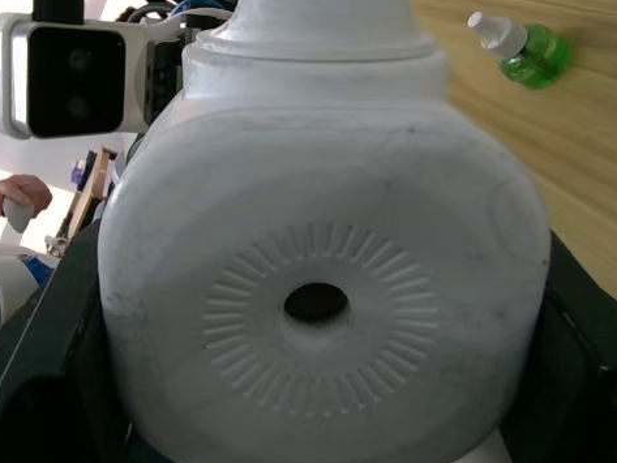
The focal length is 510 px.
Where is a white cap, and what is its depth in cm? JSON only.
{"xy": [504, 35], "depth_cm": 34.3}
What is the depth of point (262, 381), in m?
0.067
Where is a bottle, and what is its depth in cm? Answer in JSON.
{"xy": [535, 55], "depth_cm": 35.3}
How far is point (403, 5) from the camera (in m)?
0.068
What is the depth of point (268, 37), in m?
0.066
